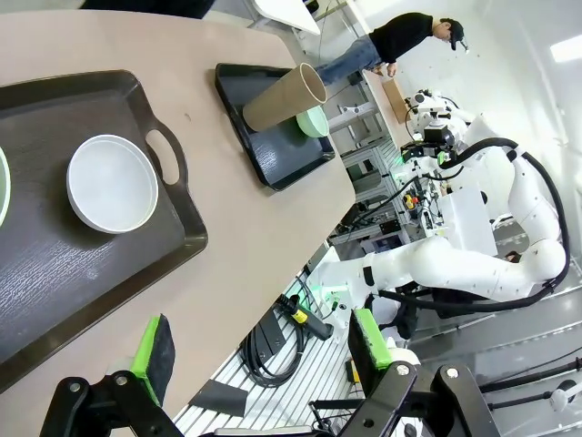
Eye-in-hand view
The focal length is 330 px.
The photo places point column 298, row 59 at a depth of 3523 mm.
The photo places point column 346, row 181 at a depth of 1030 mm.
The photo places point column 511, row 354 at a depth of 2834 mm.
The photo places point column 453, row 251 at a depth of 780 mm.
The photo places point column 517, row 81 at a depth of 3095 mm.
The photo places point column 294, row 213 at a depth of 721 mm.
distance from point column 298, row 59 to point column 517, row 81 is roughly 2779 mm
